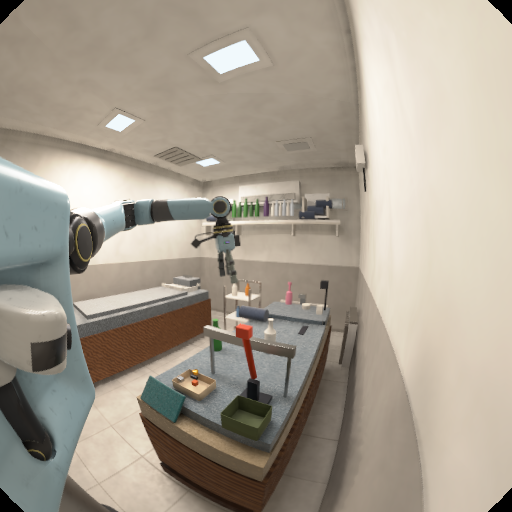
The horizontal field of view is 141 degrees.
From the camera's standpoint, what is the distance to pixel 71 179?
1.945m

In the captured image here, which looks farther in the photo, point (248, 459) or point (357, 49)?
point (357, 49)

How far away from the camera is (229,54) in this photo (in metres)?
1.023

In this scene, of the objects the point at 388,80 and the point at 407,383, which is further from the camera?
the point at 388,80

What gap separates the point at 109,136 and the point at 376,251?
331.2 centimetres

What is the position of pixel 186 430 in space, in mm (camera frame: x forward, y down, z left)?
(636, 749, 298)

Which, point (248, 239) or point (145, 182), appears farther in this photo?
point (248, 239)

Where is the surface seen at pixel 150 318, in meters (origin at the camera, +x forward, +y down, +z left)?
(2.255, 0.768, 1.297)

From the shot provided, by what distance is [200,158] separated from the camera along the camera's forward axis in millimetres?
3183

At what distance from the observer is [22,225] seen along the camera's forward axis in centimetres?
8.9

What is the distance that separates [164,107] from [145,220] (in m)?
1.935

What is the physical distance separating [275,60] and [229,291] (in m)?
4.075

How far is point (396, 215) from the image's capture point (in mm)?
682

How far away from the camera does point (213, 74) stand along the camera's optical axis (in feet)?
4.117

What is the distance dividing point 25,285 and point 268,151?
330.6 centimetres

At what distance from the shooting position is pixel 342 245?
3376 mm

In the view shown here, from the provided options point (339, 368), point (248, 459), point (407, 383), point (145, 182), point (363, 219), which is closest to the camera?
point (407, 383)

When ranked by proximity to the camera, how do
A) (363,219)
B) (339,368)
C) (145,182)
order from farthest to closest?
(145,182)
(363,219)
(339,368)

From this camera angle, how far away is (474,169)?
0.153 metres

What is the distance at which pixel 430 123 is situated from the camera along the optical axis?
25.6 cm

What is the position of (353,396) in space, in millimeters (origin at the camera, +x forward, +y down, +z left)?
(1182, 1044, -724)

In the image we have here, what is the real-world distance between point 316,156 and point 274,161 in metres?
0.745

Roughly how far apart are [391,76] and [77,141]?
11.405 feet
